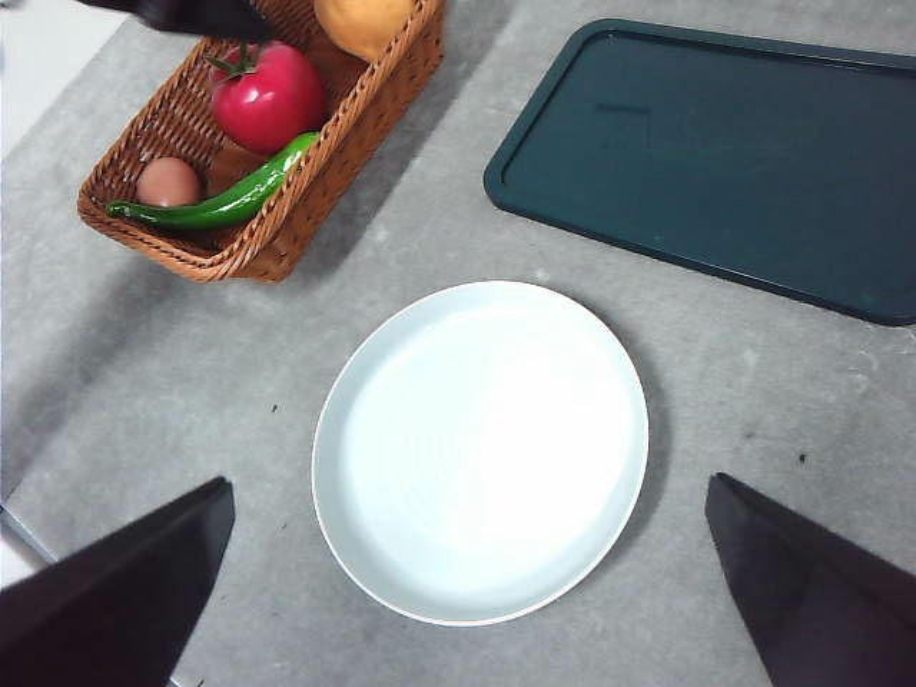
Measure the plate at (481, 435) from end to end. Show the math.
Real size ≈ 18.4 cm
Edge pixels: (480, 282), (480, 624)
Size in pixels = 624 - 282 = 342 px
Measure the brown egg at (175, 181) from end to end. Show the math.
Real size ≈ 4.3 cm
Edge pixels: (138, 181), (198, 181)
Size in pixels = 198 - 138 = 60 px
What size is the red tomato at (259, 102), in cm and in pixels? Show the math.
Real size ≈ 7.9 cm
Edge pixels: (218, 121), (317, 77)
Size in pixels = √((317 - 218)² + (121 - 77)²) = 108 px
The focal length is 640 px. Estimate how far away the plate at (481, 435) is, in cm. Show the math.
Depth = focal length · real size / size in pixels = 640 · 18.4 / 342 = 34.4 cm
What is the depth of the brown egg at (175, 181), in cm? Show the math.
Depth = focal length · real size / size in pixels = 640 · 4.3 / 60 = 45.9 cm
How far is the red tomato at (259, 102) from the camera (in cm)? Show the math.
Depth = focal length · real size / size in pixels = 640 · 7.9 / 108 = 46.8 cm
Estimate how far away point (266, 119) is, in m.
0.47
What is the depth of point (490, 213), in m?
0.42
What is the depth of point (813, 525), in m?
0.10
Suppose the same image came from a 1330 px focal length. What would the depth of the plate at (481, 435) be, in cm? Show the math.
Depth = focal length · real size / size in pixels = 1330 · 18.4 / 342 = 71.6 cm
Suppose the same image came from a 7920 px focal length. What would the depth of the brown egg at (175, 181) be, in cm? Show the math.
Depth = focal length · real size / size in pixels = 7920 · 4.3 / 60 = 567.6 cm
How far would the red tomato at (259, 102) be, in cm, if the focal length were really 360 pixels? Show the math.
Depth = focal length · real size / size in pixels = 360 · 7.9 / 108 = 26.3 cm
